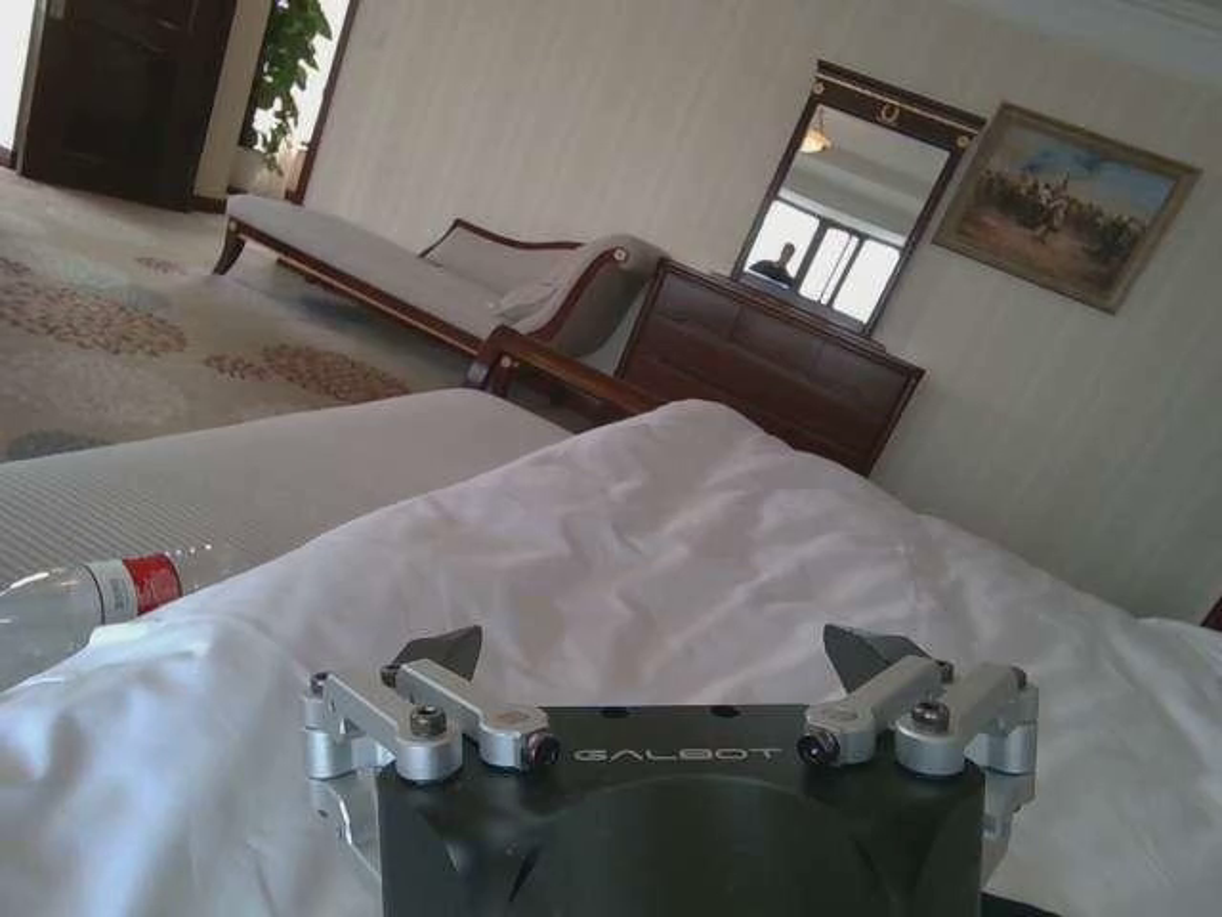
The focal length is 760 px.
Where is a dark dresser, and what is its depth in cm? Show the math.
Pixel: (821, 386)
Edge pixels: (640, 317), (894, 421)
Size in pixels = √((894 - 640)² + (421 - 317)²) = 274 px
Real size ≈ 109.5 cm
Depth = focal length × real size / size in pixels = 760 × 109.5 / 274 = 303.7 cm
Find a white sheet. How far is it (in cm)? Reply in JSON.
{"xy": [669, 554], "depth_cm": 73.8}
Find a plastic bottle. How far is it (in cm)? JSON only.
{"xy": [52, 610], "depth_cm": 53.6}
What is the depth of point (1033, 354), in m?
3.152
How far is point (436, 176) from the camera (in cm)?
373.4
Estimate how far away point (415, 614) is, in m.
0.432
